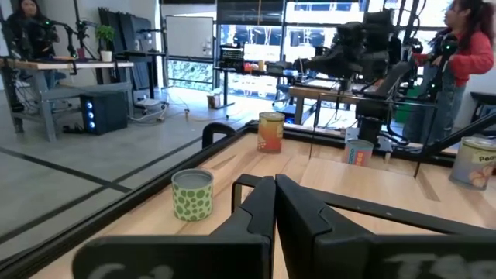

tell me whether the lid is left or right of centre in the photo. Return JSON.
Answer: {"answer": "right"}
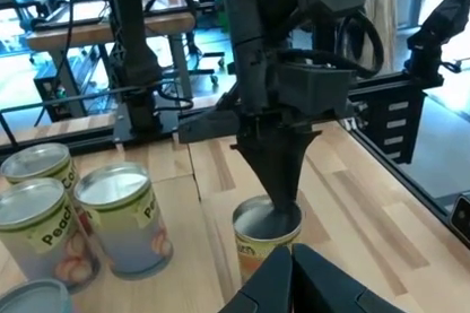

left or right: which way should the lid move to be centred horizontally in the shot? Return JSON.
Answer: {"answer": "right"}
